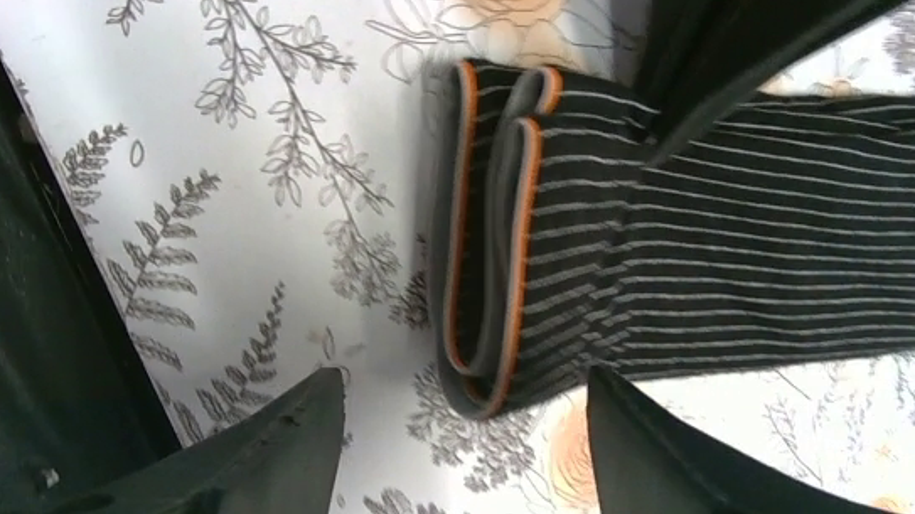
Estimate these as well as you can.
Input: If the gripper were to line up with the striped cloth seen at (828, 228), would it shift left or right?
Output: right
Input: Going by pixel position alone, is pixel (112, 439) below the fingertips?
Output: yes
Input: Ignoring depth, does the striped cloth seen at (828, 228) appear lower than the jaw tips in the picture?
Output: no
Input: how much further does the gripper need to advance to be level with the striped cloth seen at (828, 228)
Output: about 3.0 inches
